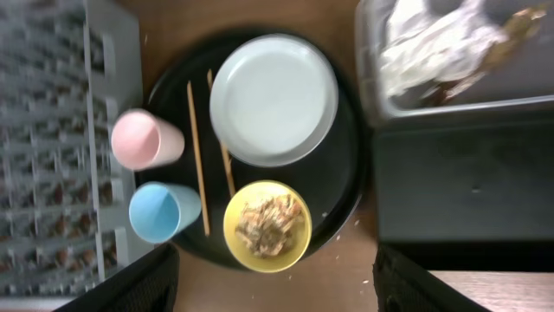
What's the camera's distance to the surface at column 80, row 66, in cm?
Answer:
Roughly 45 cm.
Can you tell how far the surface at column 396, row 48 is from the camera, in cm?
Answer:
Roughly 37 cm.
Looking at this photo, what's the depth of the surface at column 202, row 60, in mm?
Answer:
Roughly 451 mm.
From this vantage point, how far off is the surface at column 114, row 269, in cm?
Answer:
Roughly 39 cm.
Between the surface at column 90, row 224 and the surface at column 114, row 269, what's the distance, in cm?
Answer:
Roughly 13 cm.
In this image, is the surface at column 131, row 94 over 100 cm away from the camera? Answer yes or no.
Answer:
No.
